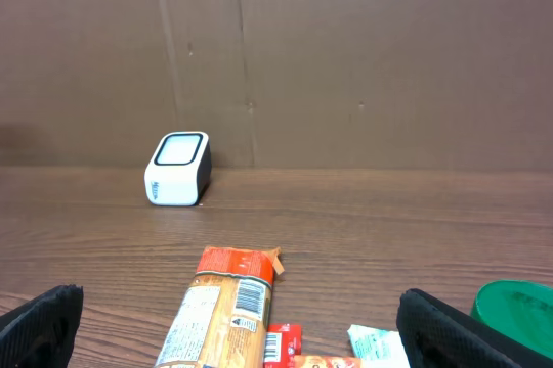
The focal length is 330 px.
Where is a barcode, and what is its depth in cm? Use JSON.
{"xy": [251, 291], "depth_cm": 31.5}
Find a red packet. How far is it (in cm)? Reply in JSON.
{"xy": [283, 335], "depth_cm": 29.2}
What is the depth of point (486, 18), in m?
0.460
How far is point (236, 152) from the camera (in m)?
0.656
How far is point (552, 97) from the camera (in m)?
0.478
